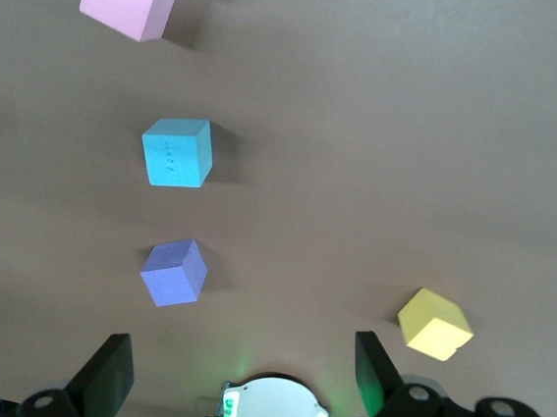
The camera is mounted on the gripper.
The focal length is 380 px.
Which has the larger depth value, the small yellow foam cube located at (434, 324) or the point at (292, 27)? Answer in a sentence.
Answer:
Between the small yellow foam cube located at (434, 324) and the point at (292, 27), the object deeper in the scene is the small yellow foam cube located at (434, 324).
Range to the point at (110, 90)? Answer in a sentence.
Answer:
The camera depth at the point at (110, 90) is 17.0 inches.
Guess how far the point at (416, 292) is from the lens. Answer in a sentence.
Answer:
The image puts the point at (416, 292) at a depth of 21.3 inches.
